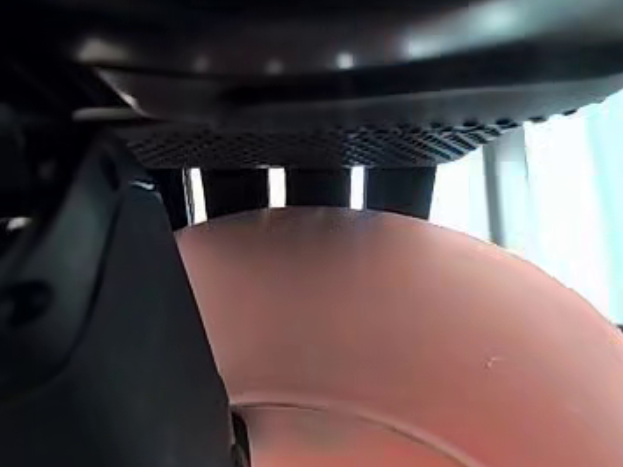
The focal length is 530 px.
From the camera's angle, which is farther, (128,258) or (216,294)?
(216,294)

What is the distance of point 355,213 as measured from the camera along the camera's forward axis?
0.112 metres

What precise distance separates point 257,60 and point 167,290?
0.032 meters

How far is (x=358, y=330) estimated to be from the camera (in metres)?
0.101

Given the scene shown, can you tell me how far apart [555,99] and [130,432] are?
0.063 m

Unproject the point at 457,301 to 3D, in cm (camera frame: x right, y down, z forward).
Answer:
(2.8, 1.3, 10.4)

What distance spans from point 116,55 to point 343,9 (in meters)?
0.022

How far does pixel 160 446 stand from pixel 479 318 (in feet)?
0.211

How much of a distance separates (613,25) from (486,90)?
0.56 inches

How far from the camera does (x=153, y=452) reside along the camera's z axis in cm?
6.5

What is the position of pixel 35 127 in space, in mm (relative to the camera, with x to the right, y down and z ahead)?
(-28, -11, 53)

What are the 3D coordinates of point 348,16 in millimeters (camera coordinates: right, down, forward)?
(4, -21, 51)

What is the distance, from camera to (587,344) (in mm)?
108

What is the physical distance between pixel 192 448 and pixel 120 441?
1.5cm

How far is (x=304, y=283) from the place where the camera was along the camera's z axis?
0.104 metres

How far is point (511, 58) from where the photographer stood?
5.8cm

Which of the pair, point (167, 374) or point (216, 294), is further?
point (216, 294)

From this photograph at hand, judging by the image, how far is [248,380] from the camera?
3.80 inches

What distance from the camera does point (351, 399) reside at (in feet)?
0.315

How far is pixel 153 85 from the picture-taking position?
0.173ft
